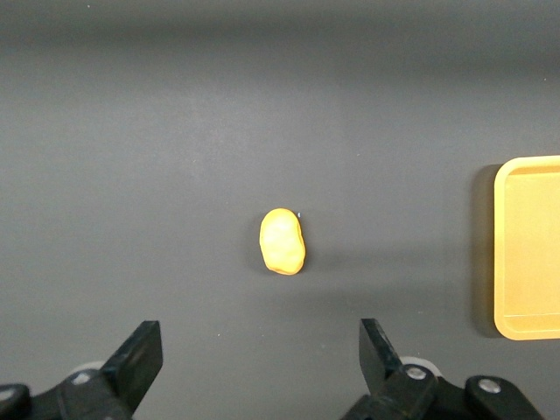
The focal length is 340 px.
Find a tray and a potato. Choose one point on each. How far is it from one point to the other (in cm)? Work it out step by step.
Tray: pixel (528, 181), depth: about 48.9 cm
Potato: pixel (283, 247), depth: about 45.3 cm
Offset in the image plane: about 36.8 cm
Depth offset = 48.9 - 45.3 = 3.6 cm
Straight-line distance = sqrt(offset in the image plane^2 + depth offset^2) = sqrt(36.8^2 + 3.6^2) = 37.0 cm
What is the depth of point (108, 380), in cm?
11.0
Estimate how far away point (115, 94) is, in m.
0.481
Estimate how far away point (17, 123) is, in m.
0.484
